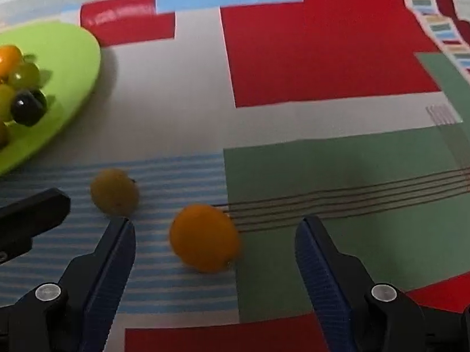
If the robot picked up the orange seen at (204, 240), it would carry it to the small yellow-brown fruit seen at (115, 193) by moving it to the left in the frame.
the small yellow-brown fruit seen at (115, 193) is the destination; in depth from the camera, the green plate seen at (67, 53) goes closer
direction to move the orange seen at (204, 240) to reach the green plate seen at (67, 53), left or right: left
Distance to the camera of the green plate seen at (67, 53), compared with the orange seen at (204, 240): farther.
Toward the green plate seen at (67, 53), the orange seen at (204, 240) must move in the image in this vertical direction: up.
The way the green plate seen at (67, 53) must go, vertically in the frame, to land at the small yellow-brown fruit seen at (115, 193) is down.
